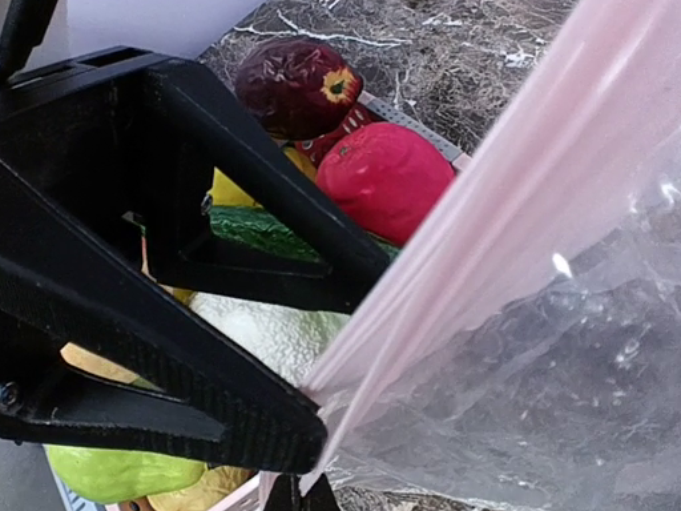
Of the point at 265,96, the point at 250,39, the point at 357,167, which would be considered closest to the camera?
the point at 357,167

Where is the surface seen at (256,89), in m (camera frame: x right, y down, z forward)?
(-0.050, -0.101, 0.262)

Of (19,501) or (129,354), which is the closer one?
(129,354)

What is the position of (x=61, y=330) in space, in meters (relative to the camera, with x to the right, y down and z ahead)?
(-0.042, 0.011, 0.059)

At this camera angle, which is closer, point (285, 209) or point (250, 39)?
point (285, 209)

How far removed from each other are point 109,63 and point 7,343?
0.080m

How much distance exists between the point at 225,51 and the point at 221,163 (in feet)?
1.766

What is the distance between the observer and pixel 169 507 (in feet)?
0.737

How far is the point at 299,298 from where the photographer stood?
113mm

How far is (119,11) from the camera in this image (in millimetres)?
497

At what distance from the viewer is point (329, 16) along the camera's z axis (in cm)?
51.2

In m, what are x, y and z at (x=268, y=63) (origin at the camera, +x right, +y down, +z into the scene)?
(-0.042, -0.115, 0.254)

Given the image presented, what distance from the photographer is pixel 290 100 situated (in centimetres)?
25.6

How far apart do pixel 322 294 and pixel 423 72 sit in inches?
14.17

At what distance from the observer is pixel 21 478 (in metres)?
0.350

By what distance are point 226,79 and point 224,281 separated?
0.474 meters

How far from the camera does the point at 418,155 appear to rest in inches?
8.84

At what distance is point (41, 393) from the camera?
7.9 cm

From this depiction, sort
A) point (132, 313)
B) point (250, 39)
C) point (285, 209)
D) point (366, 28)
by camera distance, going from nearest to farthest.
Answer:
point (132, 313) < point (285, 209) < point (366, 28) < point (250, 39)

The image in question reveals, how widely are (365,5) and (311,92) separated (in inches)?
12.76

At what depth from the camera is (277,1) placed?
1.902 feet

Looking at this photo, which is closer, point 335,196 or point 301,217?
point 301,217

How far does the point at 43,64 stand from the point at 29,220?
2.53 inches
